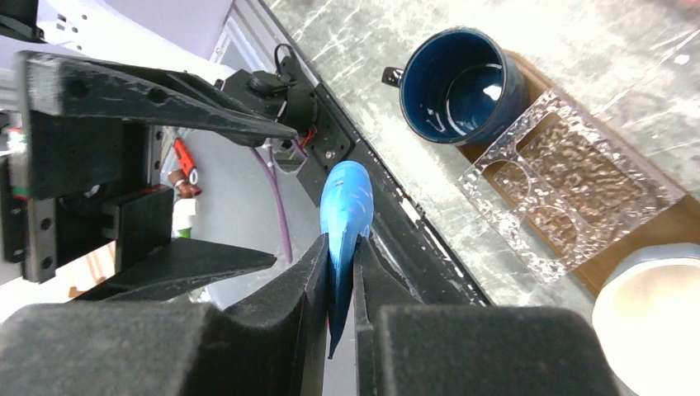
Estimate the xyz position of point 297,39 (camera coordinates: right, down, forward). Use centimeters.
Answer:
(-9.1, -24.4, 55.4)

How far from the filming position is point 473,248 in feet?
1.28

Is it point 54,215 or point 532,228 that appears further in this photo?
point 532,228

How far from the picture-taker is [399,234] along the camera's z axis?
44.7 cm

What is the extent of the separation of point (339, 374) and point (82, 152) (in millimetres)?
463

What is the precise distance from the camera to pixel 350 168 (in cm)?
18.5

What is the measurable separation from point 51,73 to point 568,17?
38.2cm

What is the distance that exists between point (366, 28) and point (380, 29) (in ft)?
0.07

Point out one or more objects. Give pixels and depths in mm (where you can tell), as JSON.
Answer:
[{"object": "clear square dish", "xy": [570, 190]}, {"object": "blue toothpaste tube", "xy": [345, 207], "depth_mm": 142}, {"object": "dark blue mug", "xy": [463, 82], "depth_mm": 351}]

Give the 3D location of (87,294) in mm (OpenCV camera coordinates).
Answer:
(-141, 51, 185)

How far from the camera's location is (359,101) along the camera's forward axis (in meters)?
0.48

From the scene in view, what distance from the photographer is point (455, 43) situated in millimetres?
295

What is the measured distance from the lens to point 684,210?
0.856 feet

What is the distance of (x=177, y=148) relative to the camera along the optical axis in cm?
77.3

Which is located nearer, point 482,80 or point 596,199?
point 596,199

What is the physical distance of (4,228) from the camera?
152mm

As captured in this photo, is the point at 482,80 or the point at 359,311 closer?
the point at 359,311

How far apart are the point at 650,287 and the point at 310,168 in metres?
0.41
